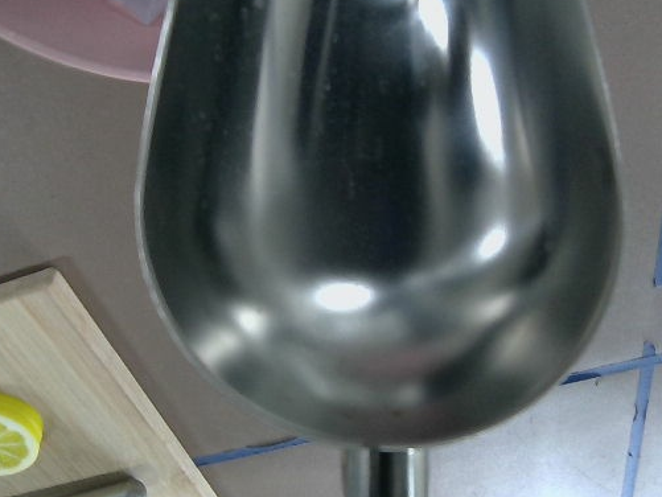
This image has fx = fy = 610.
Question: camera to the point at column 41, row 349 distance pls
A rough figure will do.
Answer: It's 34 centimetres away.

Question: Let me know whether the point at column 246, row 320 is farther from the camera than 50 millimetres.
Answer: yes

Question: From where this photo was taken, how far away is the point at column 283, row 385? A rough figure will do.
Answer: Its depth is about 10 centimetres.

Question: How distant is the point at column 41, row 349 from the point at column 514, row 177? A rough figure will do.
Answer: That's roughly 31 centimetres.

